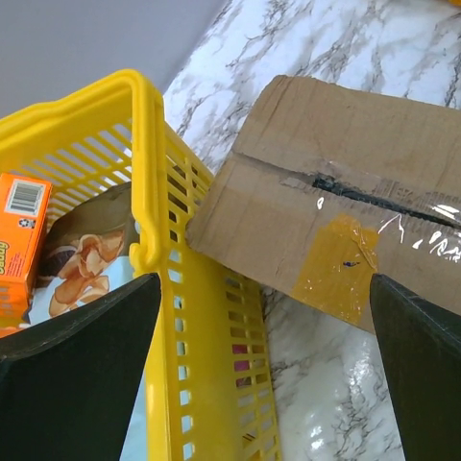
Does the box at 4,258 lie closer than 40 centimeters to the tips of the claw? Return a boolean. true
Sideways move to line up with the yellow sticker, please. right by 4.5 centimeters
